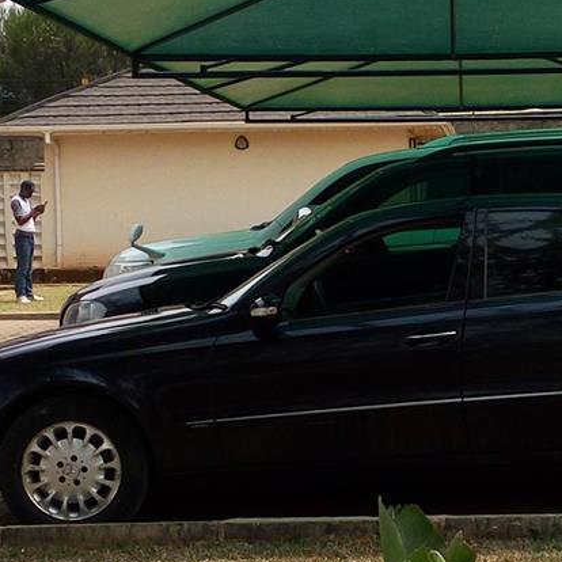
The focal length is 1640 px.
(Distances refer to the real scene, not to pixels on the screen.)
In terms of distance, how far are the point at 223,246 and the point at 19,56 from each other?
53.4m

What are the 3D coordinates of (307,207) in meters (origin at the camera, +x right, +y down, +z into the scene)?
(0.23, -0.63, 13.98)

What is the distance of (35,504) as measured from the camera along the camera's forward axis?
8.04 metres

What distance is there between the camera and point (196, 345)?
26.3ft

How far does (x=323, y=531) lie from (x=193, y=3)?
17.0 ft

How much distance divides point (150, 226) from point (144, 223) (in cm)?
11

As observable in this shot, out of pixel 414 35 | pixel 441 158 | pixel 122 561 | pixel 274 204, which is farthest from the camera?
pixel 274 204

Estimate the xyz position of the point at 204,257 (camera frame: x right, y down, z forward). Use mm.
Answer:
(-632, -194, 13668)

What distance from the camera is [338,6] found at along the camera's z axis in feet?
40.7

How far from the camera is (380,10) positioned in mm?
12602

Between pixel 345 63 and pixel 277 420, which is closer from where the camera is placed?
pixel 277 420

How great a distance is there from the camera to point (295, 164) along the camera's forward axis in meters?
29.8

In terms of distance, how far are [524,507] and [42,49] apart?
5879 centimetres

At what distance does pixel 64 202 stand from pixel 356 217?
2274cm

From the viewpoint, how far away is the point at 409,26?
43.7 ft

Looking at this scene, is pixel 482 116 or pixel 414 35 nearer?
pixel 414 35

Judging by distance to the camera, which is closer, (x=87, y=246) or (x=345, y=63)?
(x=345, y=63)

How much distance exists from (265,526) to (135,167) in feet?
75.3

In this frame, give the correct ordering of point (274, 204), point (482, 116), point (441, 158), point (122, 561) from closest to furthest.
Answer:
point (122, 561) < point (441, 158) < point (482, 116) < point (274, 204)

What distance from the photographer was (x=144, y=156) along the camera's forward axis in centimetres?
3020

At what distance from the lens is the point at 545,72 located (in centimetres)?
1623

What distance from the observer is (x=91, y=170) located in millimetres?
30385

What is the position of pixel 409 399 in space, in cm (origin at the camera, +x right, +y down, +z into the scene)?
(62, 57, 784)
